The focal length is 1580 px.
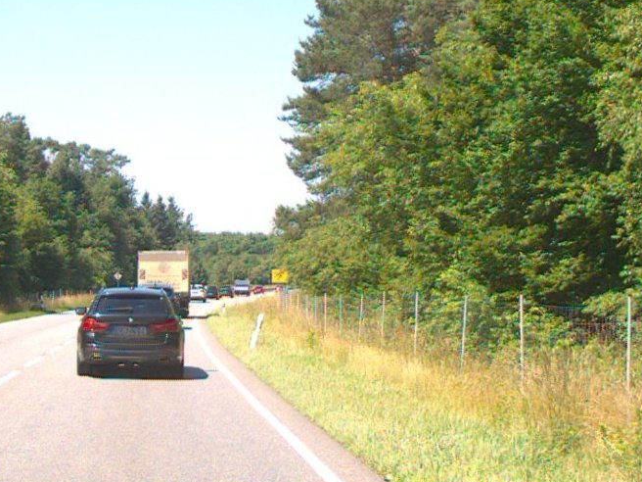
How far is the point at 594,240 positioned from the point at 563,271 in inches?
235

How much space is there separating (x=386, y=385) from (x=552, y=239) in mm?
15948

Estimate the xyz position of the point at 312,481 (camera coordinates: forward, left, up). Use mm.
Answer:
(12775, 68, -1847)

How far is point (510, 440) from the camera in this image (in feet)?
50.1

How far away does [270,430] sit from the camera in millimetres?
17218

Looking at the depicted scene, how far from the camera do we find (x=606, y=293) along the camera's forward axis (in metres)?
35.4

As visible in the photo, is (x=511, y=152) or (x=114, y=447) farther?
(x=511, y=152)

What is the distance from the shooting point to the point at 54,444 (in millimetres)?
15242

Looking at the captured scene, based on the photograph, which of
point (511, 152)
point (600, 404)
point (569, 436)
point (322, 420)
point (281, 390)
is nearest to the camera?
point (600, 404)

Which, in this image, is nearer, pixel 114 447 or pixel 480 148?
pixel 114 447

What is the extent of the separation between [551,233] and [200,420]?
2278cm

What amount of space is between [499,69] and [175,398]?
23.0 metres

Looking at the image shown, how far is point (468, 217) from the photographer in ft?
125

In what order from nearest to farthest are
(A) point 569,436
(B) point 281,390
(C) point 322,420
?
(A) point 569,436 < (C) point 322,420 < (B) point 281,390

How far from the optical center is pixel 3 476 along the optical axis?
12598 millimetres

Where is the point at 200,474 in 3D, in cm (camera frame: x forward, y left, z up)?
(1306, 100, -185)

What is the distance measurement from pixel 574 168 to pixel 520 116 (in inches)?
113

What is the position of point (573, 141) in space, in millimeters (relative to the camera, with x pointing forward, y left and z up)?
(37994, -5870, 2208)

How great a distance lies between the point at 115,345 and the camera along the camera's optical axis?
2564cm

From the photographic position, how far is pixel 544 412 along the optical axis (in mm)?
16682

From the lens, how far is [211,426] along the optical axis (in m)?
17.6

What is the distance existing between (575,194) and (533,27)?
149 inches
